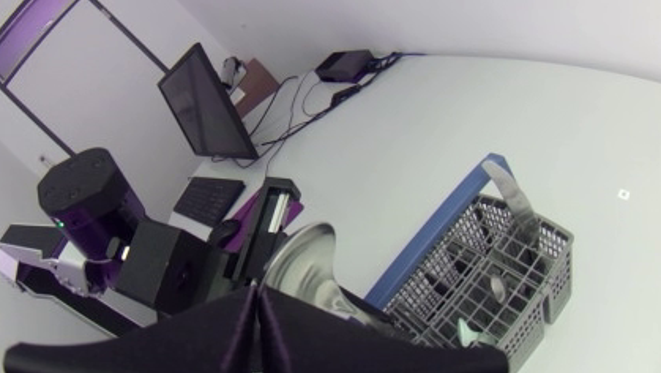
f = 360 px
How far back from the lens is the spot at pixel column 14, row 67?
Options: 74.0 inches | 132.3 inches
74.0 inches

What depth would a depth sensor at the camera report for the spot at pixel column 136, row 160?
Options: 100.6 inches | 184.8 inches
100.6 inches

Give me the depth of the spot at pixel column 499, row 46.
Options: 54.6 inches | 28.9 inches | 103.4 inches
28.9 inches

